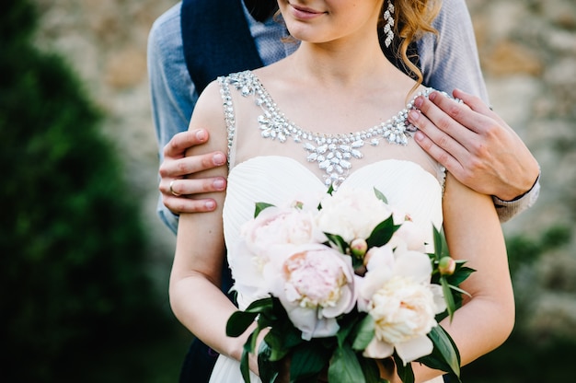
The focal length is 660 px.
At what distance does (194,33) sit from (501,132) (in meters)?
1.26

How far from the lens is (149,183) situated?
5.05 meters

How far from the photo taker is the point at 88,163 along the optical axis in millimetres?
4406

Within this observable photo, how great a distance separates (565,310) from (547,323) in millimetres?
150

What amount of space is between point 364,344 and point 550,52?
3.74m

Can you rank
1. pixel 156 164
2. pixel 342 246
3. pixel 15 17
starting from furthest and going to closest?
pixel 156 164 > pixel 15 17 > pixel 342 246

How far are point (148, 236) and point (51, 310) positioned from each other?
1068mm

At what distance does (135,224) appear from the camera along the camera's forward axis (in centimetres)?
466

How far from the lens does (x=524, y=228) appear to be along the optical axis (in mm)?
4582

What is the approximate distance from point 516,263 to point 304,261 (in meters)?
3.09

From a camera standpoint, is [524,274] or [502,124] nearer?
[502,124]

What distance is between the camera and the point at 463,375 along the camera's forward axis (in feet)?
14.2

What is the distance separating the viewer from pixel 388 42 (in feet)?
7.94

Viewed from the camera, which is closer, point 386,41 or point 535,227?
point 386,41

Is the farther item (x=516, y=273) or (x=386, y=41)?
(x=516, y=273)

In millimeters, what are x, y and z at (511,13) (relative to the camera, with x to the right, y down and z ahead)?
(1578, -1259, 4637)

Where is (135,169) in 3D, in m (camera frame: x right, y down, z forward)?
(-1.18, -0.17, 5.06)

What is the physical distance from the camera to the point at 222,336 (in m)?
2.02

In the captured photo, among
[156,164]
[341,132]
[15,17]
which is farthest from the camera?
[156,164]

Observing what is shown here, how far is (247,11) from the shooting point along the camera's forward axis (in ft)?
8.70

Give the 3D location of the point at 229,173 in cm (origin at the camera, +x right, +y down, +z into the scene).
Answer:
(-19, -6, 216)

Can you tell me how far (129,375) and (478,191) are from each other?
3.12m

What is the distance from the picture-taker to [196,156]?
7.24 feet
